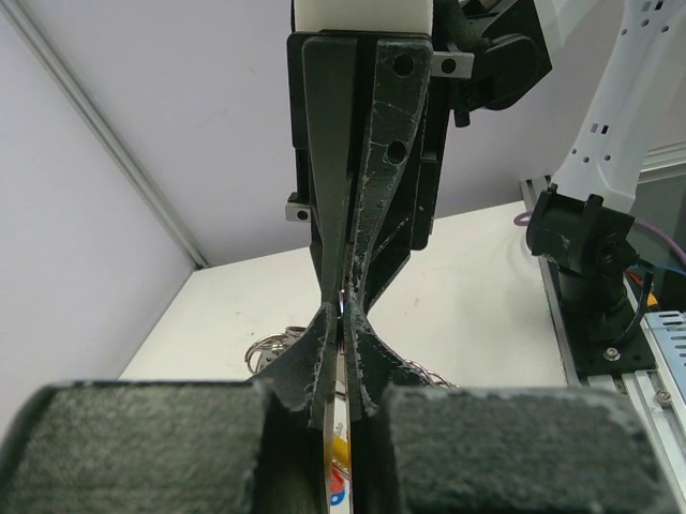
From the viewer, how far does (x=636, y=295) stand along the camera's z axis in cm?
46.6

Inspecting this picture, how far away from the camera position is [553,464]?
0.100 feet

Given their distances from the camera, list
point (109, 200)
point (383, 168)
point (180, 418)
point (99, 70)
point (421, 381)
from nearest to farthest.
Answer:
point (180, 418), point (421, 381), point (383, 168), point (99, 70), point (109, 200)

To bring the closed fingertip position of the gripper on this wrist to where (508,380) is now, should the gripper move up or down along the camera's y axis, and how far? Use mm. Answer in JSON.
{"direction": "down", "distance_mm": 111}

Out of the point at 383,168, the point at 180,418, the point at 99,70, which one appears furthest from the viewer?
the point at 99,70

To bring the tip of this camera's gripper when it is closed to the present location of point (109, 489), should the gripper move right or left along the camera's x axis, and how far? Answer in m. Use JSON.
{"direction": "left", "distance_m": 0.017}

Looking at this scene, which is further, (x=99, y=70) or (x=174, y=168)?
(x=174, y=168)

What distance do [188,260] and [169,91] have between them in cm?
38.6

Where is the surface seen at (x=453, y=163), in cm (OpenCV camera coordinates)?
(19.3, -17.1, 73.4)

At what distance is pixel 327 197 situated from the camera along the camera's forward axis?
0.558ft

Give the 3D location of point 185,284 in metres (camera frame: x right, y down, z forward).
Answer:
(-0.344, 0.051, 0.916)

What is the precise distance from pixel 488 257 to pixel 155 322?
2.140ft

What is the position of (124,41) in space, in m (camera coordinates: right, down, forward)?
(-0.371, -0.374, 0.705)

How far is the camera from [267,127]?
752mm

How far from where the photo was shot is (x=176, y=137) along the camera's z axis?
2.645ft

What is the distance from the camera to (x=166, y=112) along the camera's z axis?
77.6 cm

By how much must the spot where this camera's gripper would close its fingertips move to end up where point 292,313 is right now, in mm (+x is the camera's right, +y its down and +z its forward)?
(-84, 67, 541)

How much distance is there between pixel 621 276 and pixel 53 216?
83.6 centimetres

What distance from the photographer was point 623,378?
0.408m

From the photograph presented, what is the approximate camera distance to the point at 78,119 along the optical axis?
0.787 metres

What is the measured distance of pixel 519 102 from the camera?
64.5cm

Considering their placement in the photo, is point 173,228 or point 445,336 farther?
point 173,228

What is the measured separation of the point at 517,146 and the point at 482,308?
1.027 ft

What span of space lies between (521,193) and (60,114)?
83.7 cm

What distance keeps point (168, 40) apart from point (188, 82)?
0.070 m

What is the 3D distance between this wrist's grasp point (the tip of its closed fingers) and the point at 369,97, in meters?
0.087

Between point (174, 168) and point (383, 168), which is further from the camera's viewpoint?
point (174, 168)
